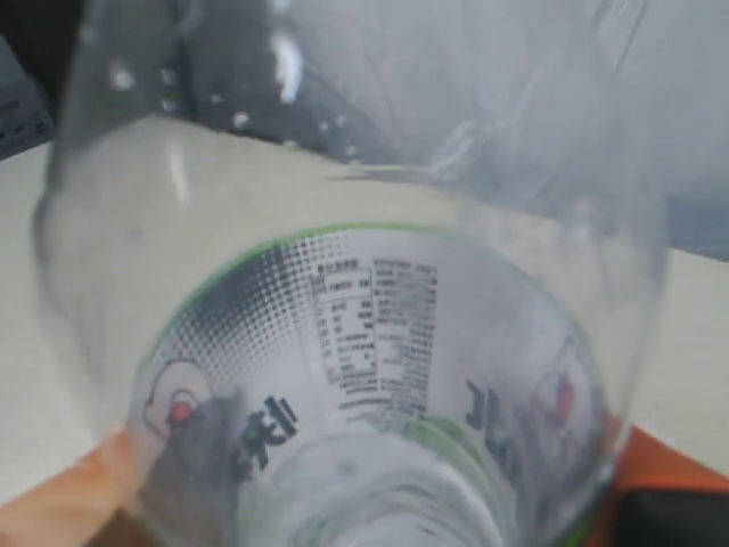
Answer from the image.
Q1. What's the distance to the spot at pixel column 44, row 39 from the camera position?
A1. The spot at pixel column 44, row 39 sits about 65.2in away.

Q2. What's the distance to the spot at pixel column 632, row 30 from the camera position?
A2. The spot at pixel column 632, row 30 sits about 18.7in away.

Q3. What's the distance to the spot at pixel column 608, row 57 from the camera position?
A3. The spot at pixel column 608, row 57 sits about 19.6in away.

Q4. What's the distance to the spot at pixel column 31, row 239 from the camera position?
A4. The spot at pixel column 31, row 239 sits about 22.4in away.

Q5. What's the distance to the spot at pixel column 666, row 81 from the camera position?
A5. The spot at pixel column 666, row 81 sits about 18.8in away.

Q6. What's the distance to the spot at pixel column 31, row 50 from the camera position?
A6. The spot at pixel column 31, row 50 sits about 63.7in away.

